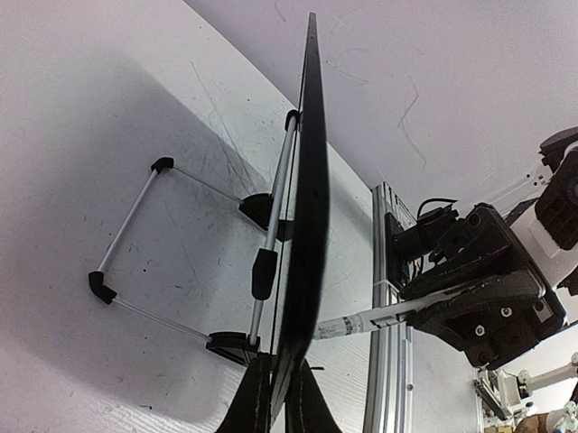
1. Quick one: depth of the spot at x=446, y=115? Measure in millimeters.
580
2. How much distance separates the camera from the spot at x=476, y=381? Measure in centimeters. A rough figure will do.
64
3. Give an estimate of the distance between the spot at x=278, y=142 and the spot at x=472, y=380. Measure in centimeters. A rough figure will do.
80
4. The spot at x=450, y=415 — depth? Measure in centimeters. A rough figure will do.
46
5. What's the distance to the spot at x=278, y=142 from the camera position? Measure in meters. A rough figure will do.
0.48
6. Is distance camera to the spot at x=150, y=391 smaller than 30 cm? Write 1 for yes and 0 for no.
1
